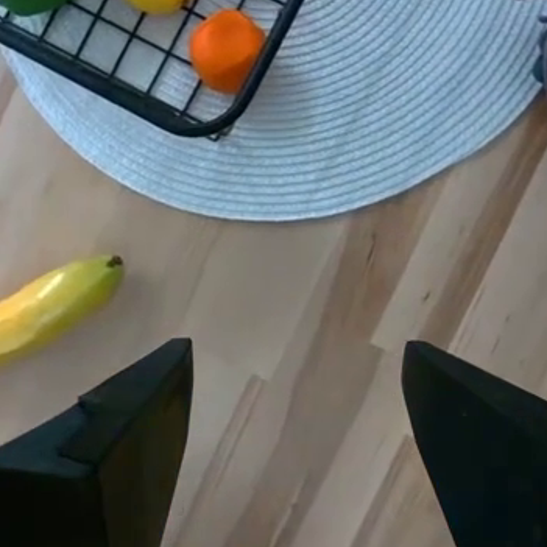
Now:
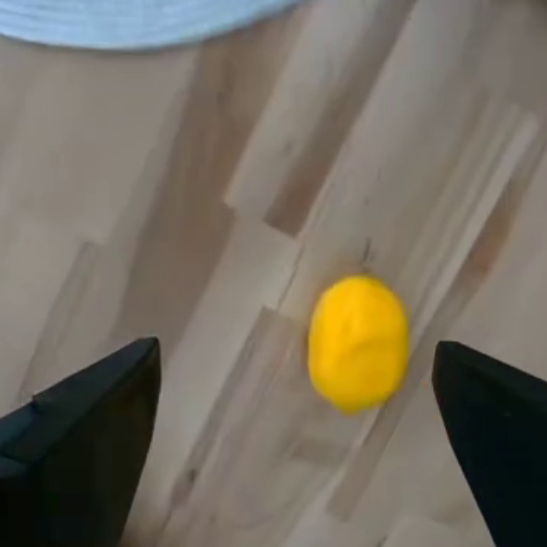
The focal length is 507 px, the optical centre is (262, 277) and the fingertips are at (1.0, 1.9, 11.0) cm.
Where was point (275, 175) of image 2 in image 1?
[415, 320]
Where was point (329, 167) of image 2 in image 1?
[463, 313]
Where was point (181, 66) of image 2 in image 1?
[334, 233]
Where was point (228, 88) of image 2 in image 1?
[375, 249]
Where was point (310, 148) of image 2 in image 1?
[446, 296]
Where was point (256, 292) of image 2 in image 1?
[398, 421]
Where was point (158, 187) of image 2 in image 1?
[315, 331]
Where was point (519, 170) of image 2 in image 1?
out of view
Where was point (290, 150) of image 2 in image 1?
[429, 298]
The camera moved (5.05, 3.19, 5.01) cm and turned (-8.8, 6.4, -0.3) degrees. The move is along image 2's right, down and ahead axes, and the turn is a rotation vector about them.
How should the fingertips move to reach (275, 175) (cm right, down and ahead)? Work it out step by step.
Same point in image 1: (415, 320)
Lens distortion: small
Without the rotation = (415, 320) rotated by (8.8, -6.4, 0.3) degrees = (355, 242)
Shift in x = 355 - 275 = 80 px
Pixels from centre = 355 - 262 = 93 px
Depth = (focal length · move right - pixels from centre · move ahead) / shift = (507 · 5.05 - 93 · 5.01) / 80 = (2560.35 - 465.93) / 80 = 2094.42 / 80 = 26.2 cm
Right of the camera = (x - centre x) · depth / focal length = (275 - 262) · 26.2 / 507 = 0.7 cm
Down from the camera = (y - centre y) · depth / focal length = (175 - 277) · 26.2 / 507 = -5.3 cm
Offset = (right, down, depth) - fingertips = (0.7, -5.3, 26.2) - (1.0, 1.9, 11.0) = (-0.3, -7.2, 15.2) cm
Is that point where the fingertips would close? no
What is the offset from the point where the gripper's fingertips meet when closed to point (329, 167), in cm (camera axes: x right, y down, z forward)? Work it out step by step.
Same point in image 1: (463, 313)
Lens distortion: small
Without the rotation = (463, 313) rotated by (8.8, -6.4, 0.3) degrees = (400, 236)
Shift in x = 400 - 329 = 71 px
Pixels from centre = 400 - 262 = 138 px
Depth = (focal length · move right - pixels from centre · move ahead) / shift = (507 · 5.05 - 138 · 5.01) / 71 = (2560.35 - 691.38) / 71 = 1868.97 / 71 = 26.3 cm
Right of the camera = (x - centre x) · depth / focal length = (329 - 262) · 26.3 / 507 = 3.5 cm
Down from the camera = (y - centre y) · depth / focal length = (167 - 277) · 26.3 / 507 = -5.7 cm
Offset = (right, down, depth) - fingertips = (3.5, -5.7, 26.3) - (1.0, 1.9, 11.0) = (2.5, -7.6, 15.3) cm
Is that point where the fingertips would close? no
